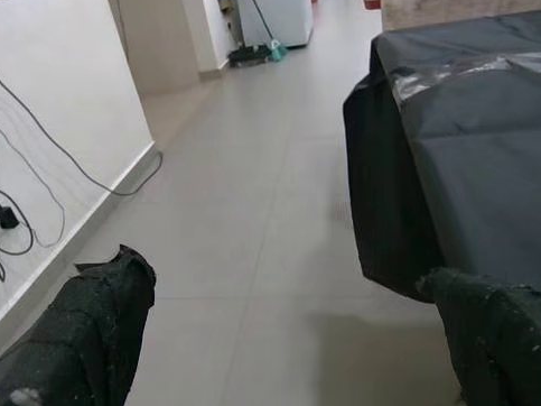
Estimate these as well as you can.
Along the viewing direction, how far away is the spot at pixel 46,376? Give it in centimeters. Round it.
6

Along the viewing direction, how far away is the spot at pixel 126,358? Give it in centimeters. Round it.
8

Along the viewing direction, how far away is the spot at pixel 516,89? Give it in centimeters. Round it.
37

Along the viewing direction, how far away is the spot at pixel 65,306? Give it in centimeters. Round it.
7

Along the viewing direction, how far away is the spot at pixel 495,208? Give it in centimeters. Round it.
24

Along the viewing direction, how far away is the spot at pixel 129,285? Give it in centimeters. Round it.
9

